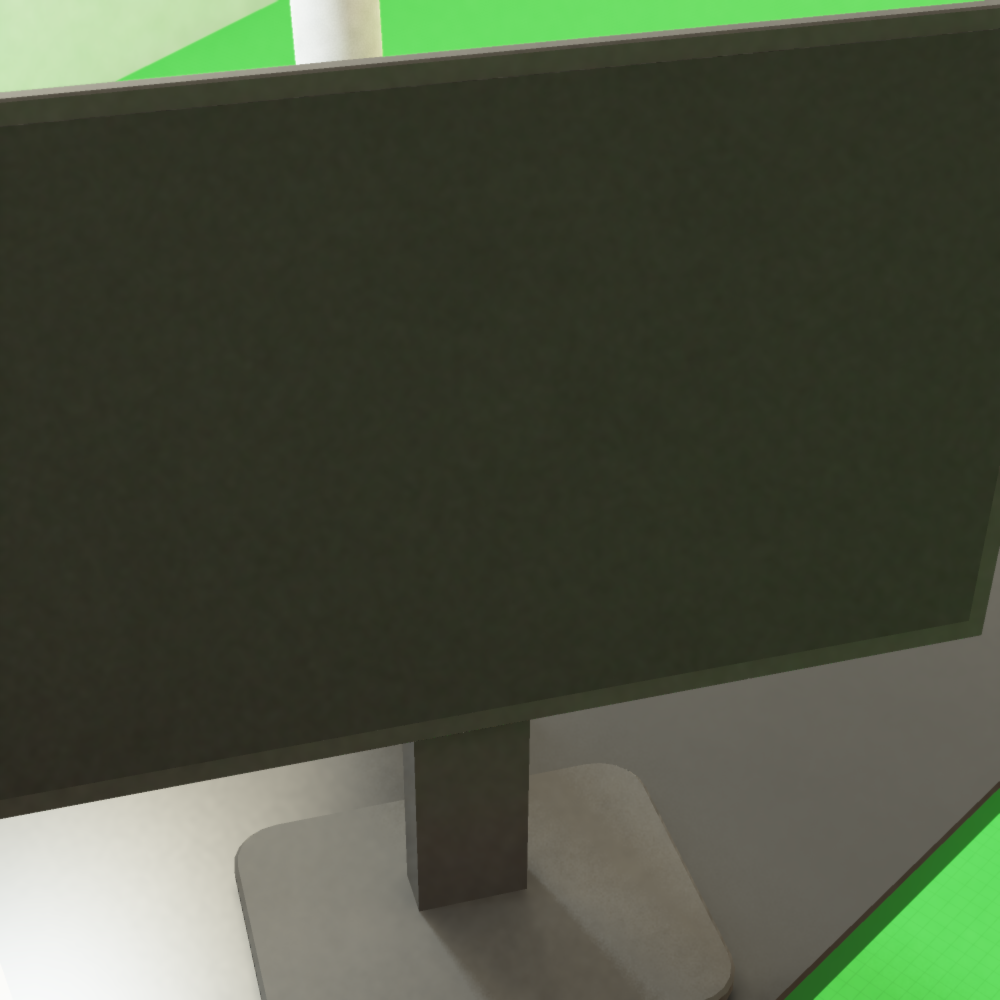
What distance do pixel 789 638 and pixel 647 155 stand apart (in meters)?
0.261

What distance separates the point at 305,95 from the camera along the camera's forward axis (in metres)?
0.591

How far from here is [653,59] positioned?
620mm

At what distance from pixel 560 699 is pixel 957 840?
0.889 feet

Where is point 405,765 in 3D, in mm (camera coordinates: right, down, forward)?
(-45, 125, 815)

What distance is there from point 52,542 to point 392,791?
32.2 centimetres

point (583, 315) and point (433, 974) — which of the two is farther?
point (433, 974)

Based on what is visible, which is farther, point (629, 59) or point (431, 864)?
point (431, 864)

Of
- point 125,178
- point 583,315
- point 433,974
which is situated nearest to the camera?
point 125,178

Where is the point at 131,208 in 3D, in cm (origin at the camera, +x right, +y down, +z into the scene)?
(-12.7, -10.1, 59.6)

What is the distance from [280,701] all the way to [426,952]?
168 millimetres

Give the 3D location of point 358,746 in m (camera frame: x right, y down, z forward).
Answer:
(-0.062, 0.109, 0.761)

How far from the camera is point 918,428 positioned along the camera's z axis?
0.750 meters

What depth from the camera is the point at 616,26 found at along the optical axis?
4.738m

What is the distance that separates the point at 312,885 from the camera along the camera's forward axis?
0.857 meters

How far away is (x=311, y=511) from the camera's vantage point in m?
0.685

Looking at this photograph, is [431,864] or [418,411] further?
[431,864]

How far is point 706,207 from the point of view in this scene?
0.659 meters

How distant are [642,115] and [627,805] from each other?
1.337 ft

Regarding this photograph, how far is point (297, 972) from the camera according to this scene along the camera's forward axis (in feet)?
2.664

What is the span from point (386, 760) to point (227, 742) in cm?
21.9

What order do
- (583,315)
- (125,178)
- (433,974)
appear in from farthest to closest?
1. (433,974)
2. (583,315)
3. (125,178)

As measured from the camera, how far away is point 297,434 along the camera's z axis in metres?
0.664
